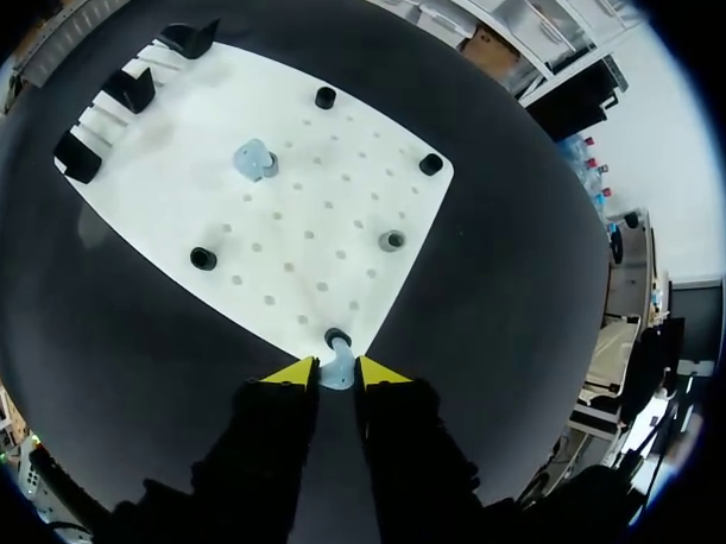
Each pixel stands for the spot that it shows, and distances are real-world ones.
Give me the direct distance from the spot at column 396, row 327 to the spot at column 357, row 451. Roughly is fine. -> 9 cm.
Give me the direct distance from the spot at column 189, row 360 to the spot at column 371, row 290. Roughly is fine. -> 11 cm.
Give me the direct distance from the spot at column 427, row 273 to the spot at column 150, row 181. Roughly is fine. -> 18 cm.
